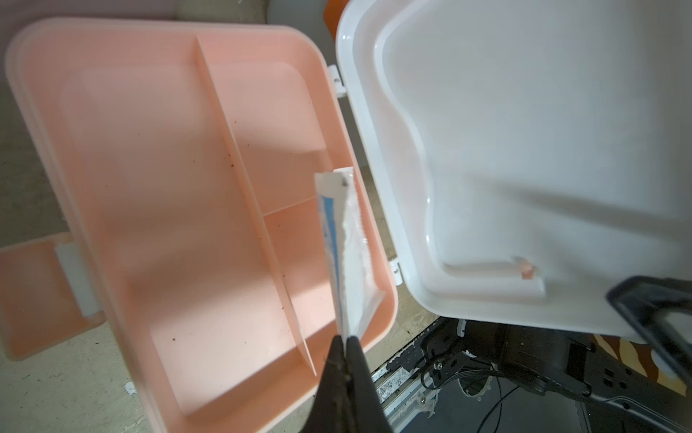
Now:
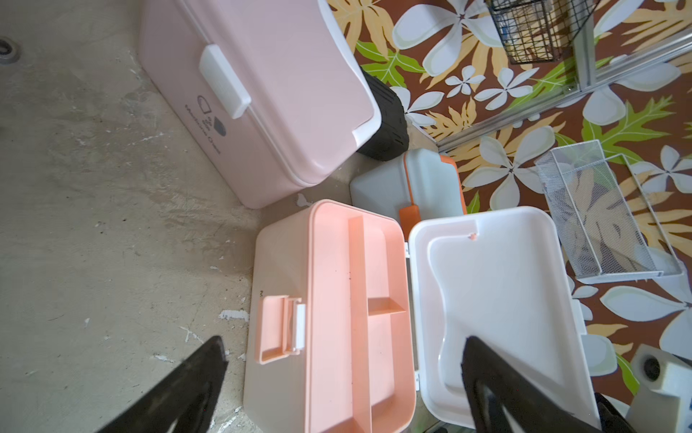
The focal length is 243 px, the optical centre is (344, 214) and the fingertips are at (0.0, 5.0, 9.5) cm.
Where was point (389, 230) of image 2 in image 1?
[299, 55]
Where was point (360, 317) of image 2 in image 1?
[257, 221]
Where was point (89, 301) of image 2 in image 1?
out of view
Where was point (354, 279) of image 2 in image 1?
[235, 164]
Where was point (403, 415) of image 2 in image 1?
[380, 323]
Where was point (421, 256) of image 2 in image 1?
[366, 75]
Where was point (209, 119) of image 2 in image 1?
out of view
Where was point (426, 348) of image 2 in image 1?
[405, 220]
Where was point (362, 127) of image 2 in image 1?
out of view
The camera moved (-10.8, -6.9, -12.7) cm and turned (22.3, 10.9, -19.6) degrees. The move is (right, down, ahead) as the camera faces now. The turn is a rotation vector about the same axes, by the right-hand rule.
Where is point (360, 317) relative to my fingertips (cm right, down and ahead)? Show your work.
Same point in image 1: (257, 221)
Lens distortion: small
Corrected for the turn = (257, 221) rotated by (-22.3, -10.9, 19.6) degrees = (178, 280)
Parallax in x = 178 - 360 = -182 px
Pixels from centre = 178 - 344 = -166 px
Depth = (focal length × move right - pixels from centre × move ahead) / parallax = (243 × (-10.8) - (-166) × (-12.7)) / (-182) = (-2624.4 - 2108.2) / (-182) = -4732.6 / (-182) = 26.0 cm
Right of the camera ≈ 1.7 cm
Down from the camera ≈ 10.4 cm
From the fingertips = (right, down, depth) - fingertips = (1.7, 10.4, 26.0) - (0.0, 5.0, 9.5) = (1.7, 5.4, 16.5) cm
If I closed now, would that point be between the fingertips? no
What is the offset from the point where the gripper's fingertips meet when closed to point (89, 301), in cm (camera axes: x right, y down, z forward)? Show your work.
Same point in image 1: out of view, so can't triangulate
Depth ≈ 20.7 cm
Right of the camera ≈ -21.9 cm
Down from the camera ≈ 7.0 cm
From the fingertips = (right, down, depth) - fingertips = (-21.9, 7.0, 20.7) - (0.0, 5.0, 9.5) = (-21.9, 2.0, 11.2) cm
If I closed now, would that point be between the fingertips? no
